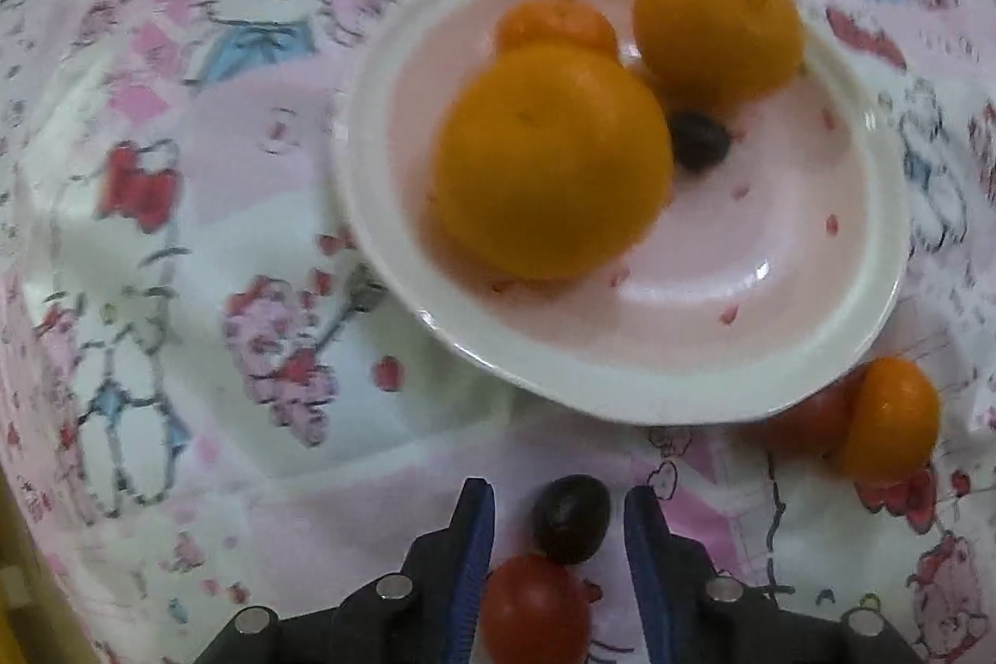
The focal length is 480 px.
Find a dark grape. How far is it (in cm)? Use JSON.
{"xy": [572, 518], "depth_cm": 12.4}
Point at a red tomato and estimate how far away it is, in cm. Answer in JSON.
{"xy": [805, 422], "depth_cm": 13.0}
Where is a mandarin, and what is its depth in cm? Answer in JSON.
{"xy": [887, 418], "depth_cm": 12.0}
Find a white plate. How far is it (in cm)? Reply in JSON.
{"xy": [828, 352], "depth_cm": 12.7}
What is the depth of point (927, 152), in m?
0.151
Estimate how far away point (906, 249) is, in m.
0.132
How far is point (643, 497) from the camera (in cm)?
11.0
